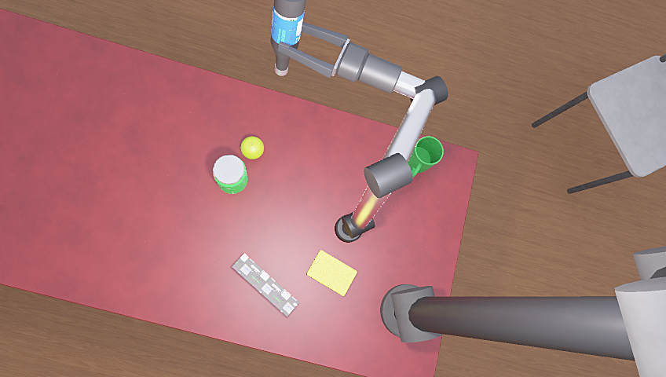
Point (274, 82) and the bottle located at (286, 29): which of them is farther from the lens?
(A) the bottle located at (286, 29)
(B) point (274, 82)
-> (B) point (274, 82)
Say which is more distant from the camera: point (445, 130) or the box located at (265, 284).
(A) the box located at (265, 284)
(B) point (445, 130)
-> (B) point (445, 130)
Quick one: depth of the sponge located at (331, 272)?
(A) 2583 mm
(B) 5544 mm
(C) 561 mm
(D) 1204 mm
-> (D) 1204 mm
